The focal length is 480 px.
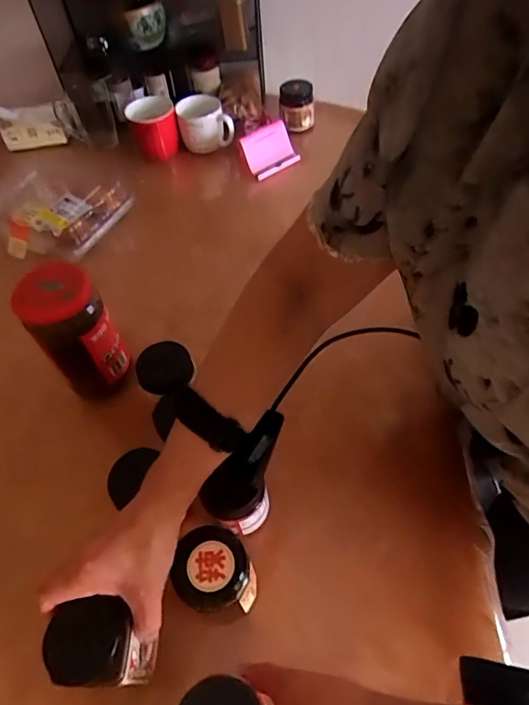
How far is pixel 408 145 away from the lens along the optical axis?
25.5 centimetres

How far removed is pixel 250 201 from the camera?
3.104ft

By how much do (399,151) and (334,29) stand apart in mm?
870

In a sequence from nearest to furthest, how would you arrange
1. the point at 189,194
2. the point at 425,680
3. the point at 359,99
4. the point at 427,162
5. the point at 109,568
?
1. the point at 427,162
2. the point at 109,568
3. the point at 425,680
4. the point at 189,194
5. the point at 359,99

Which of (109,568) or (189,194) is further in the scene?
(189,194)

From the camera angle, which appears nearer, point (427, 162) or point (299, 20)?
point (427, 162)

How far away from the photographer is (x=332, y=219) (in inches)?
12.90

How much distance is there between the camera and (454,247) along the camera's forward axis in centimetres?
29.1

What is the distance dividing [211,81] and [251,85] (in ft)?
0.367

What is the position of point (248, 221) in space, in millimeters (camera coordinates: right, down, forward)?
(-31, -254, 933)

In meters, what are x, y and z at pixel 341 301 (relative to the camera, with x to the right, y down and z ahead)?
(0.063, -0.042, 0.398)

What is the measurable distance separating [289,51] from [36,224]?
0.590 m

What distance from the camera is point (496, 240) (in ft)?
0.834

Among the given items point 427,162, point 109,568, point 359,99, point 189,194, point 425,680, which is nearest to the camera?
point 427,162

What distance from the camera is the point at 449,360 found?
0.322 meters

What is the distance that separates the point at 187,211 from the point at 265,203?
16.5 centimetres

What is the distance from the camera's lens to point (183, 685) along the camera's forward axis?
0.451m

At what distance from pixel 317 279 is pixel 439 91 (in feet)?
0.551

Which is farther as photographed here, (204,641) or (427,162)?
(204,641)

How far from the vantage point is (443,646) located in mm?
450

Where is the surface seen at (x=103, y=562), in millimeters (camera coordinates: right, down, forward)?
(-123, 160, 366)

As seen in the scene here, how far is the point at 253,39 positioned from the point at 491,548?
3.031 ft

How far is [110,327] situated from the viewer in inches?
22.23
